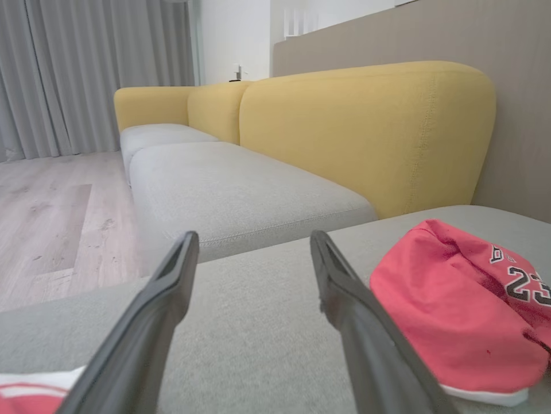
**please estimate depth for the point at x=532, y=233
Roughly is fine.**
About 50 cm from the camera.

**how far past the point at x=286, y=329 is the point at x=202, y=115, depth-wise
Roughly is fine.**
About 187 cm further away.

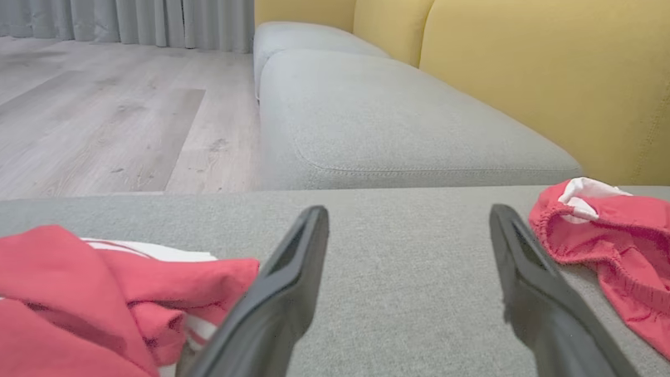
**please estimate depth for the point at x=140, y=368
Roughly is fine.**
About 19 cm from the camera.

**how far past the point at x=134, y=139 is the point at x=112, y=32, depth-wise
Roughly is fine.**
About 178 cm further away.

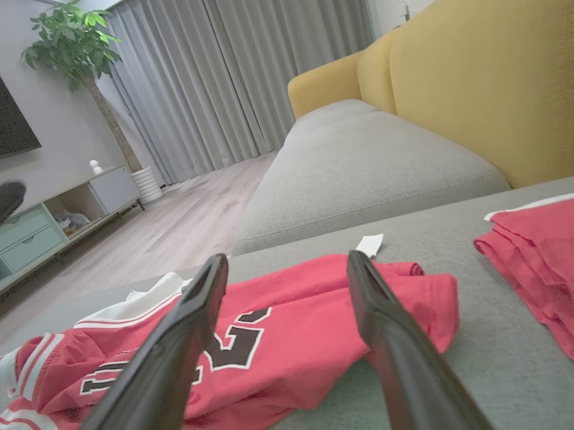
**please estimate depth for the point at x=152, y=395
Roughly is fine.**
About 6 cm from the camera.

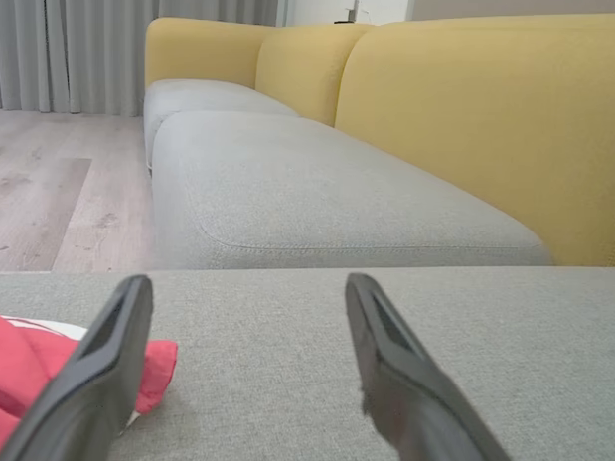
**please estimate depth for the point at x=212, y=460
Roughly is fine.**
About 22 cm from the camera.

